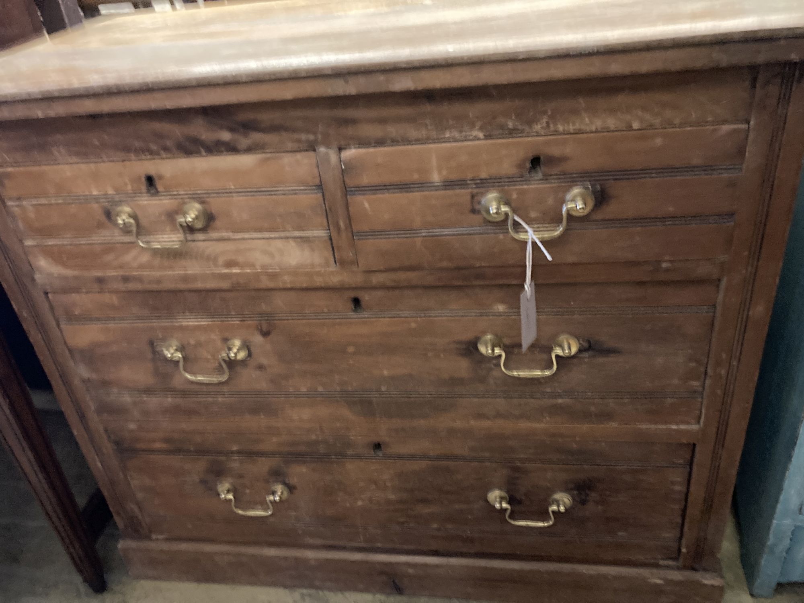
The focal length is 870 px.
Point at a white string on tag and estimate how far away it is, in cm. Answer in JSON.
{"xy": [530, 252], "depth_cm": 95.9}
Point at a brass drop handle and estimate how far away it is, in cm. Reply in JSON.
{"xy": [570, 207], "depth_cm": 91.6}
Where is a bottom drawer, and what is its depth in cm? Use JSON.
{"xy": [419, 503], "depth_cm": 119.8}
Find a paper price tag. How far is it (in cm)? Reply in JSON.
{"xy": [527, 316], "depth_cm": 99.8}
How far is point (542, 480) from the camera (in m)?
1.14
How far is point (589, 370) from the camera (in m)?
1.04
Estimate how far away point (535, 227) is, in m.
0.95
